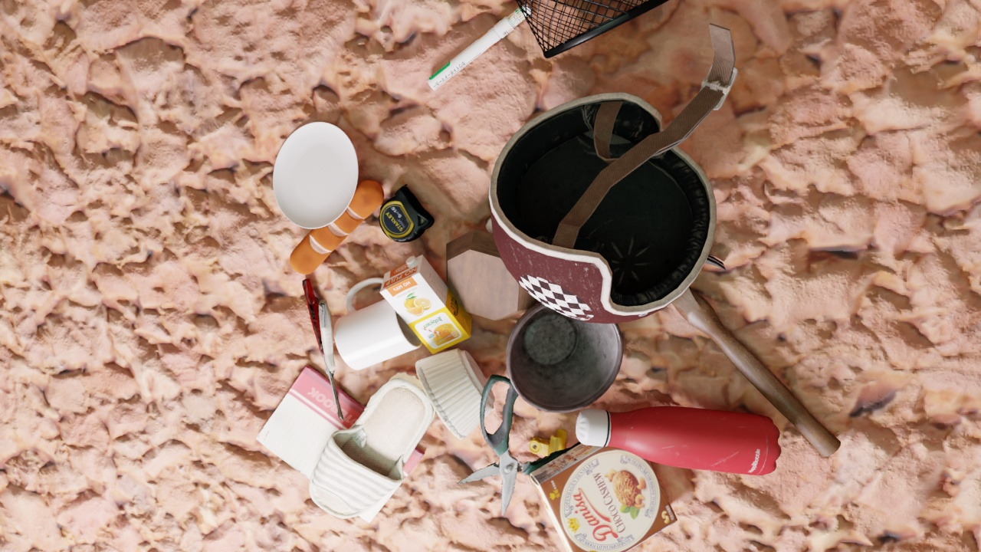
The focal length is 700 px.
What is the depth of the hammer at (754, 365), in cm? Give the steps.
Opposite edges: (681, 296), (836, 451)
Actual span parallel to the image plane: about 26.6 cm
Span in the image = sqrt((836 - 681)^2 + (451 - 296)^2) = 219 px
Depth = focal length * actual span / span in the image = 700 * 26.6 / 219 = 85.0 cm
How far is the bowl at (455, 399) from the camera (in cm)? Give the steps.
Opposite edges: (430, 355), (470, 434)
Actual span parallel to the image plane: about 11.3 cm
Span in the image = sqrt((470 - 430)^2 + (434 - 355)^2) = 89 px
Depth = focal length * actual span / span in the image = 700 * 11.3 / 89 = 88.9 cm
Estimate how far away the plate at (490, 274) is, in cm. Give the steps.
Opposite edges: (458, 237), (509, 318)
Actual span parallel to the image plane: about 11.8 cm
Span in the image = sqrt((509 - 458)^2 + (318 - 237)^2) = 96 px
Depth = focal length * actual span / span in the image = 700 * 11.8 / 96 = 86.0 cm
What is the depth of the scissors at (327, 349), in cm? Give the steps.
Opposite edges: (308, 278), (343, 419)
Actual span parallel to the image plane: about 19.1 cm
Span in the image = sqrt((343 - 308)^2 + (419 - 278)^2) = 145 px
Depth = focal length * actual span / span in the image = 700 * 19.1 / 145 = 92.2 cm
